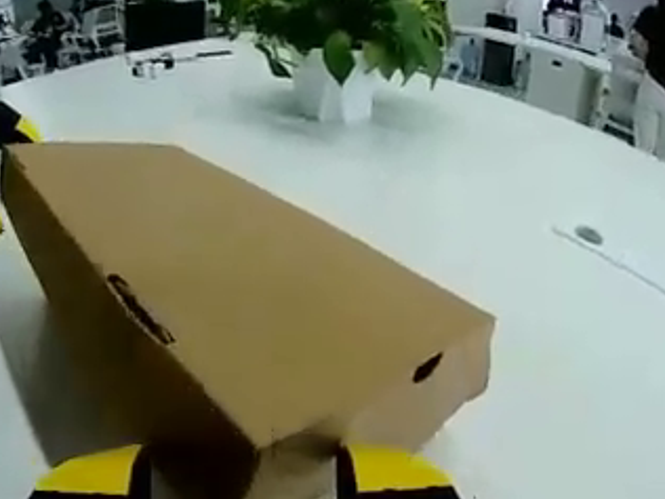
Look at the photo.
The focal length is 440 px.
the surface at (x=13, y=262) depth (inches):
14.1
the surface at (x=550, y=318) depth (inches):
13.8
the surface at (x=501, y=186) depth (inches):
22.1
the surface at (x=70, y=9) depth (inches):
188.5
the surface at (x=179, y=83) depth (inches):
38.5
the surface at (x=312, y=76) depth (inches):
27.1
